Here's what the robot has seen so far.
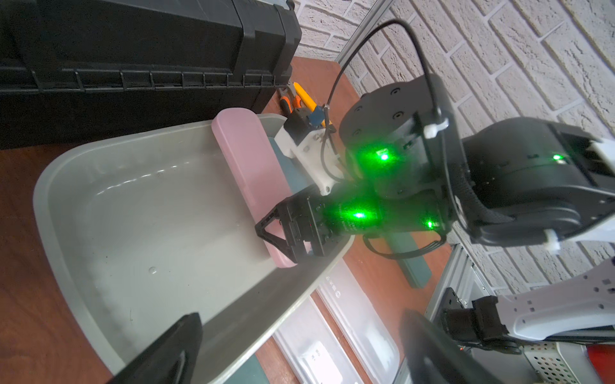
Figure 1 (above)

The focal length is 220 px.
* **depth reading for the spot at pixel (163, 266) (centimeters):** 25.4
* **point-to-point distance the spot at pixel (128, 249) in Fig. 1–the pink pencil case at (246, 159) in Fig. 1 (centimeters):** 16.5
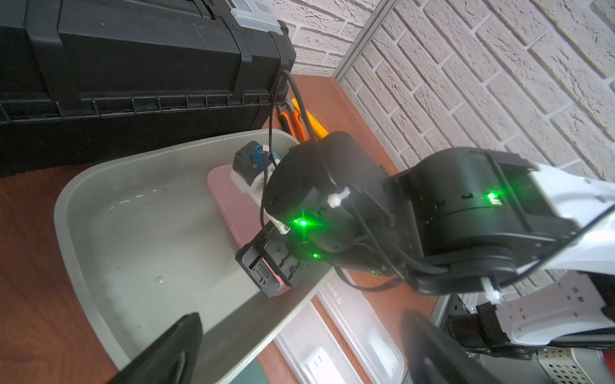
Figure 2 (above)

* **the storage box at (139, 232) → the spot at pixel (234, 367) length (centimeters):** 19.0
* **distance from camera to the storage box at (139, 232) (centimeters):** 27.2
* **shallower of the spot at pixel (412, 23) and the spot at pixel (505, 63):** spot at pixel (505, 63)
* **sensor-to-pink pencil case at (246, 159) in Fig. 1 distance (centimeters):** 29.4
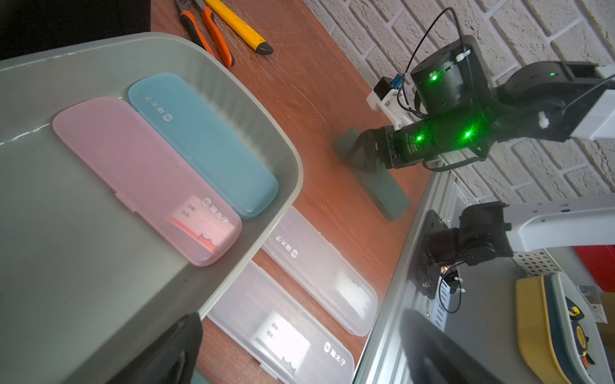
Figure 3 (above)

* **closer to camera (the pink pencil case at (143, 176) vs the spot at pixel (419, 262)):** pink pencil case at (143, 176)
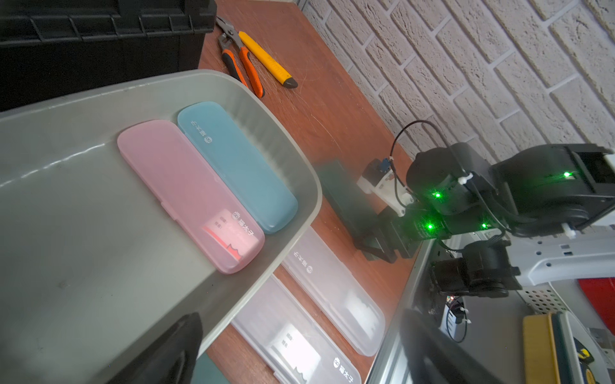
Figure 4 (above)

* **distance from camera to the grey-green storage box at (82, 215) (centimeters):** 22.6
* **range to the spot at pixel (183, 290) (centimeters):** 24.7
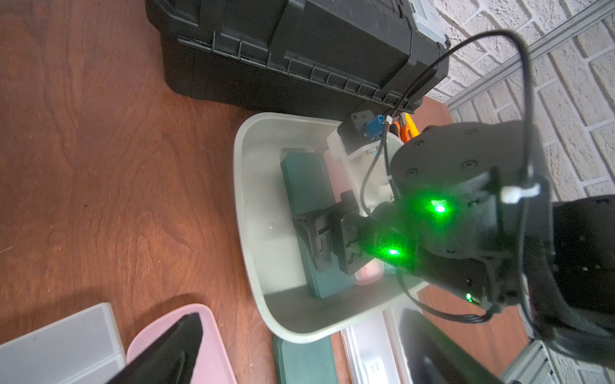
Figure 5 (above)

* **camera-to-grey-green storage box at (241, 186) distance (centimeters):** 23.0
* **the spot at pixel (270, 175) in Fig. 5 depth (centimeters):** 31.7
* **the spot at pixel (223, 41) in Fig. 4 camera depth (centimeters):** 43.3
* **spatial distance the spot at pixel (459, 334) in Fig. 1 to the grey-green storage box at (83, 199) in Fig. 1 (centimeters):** 67.1
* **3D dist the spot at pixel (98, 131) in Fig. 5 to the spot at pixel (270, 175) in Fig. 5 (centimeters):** 19.8
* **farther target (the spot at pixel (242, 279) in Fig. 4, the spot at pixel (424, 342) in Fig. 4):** spot at pixel (242, 279) in Fig. 4
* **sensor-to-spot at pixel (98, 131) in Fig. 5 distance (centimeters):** 23.6
